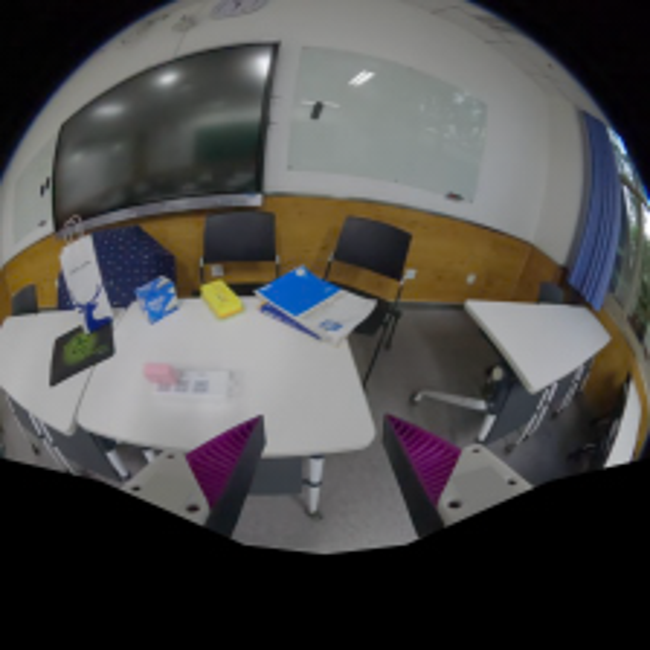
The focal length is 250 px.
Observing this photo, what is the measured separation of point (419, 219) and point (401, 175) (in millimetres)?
383

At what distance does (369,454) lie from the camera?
1215 millimetres

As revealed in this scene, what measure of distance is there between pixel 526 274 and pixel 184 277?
3.465m

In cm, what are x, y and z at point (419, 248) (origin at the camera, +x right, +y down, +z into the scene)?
(76.6, -62.1, 191.2)

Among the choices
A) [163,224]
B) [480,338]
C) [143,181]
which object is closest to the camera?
[143,181]

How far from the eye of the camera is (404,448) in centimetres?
11.3

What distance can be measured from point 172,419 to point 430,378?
1641mm

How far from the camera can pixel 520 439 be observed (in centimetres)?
113.8

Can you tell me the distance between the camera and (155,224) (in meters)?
1.372

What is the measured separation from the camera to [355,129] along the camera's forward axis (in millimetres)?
1242

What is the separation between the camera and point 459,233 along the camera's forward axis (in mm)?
1863

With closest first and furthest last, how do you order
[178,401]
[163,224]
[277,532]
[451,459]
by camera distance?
[451,459]
[178,401]
[277,532]
[163,224]

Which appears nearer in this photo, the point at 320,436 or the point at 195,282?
the point at 320,436

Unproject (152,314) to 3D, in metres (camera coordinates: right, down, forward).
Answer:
(-0.504, -0.027, 0.615)

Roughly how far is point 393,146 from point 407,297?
133.3cm

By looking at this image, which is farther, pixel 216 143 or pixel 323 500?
pixel 216 143

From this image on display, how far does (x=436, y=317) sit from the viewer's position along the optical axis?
227.8cm

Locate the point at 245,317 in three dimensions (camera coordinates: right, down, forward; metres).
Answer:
(-0.231, -0.019, 0.707)

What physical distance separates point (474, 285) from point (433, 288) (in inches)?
21.21

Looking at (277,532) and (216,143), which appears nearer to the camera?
(277,532)

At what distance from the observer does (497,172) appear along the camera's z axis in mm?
1492

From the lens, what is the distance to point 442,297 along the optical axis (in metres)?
2.316

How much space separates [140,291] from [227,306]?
0.285m
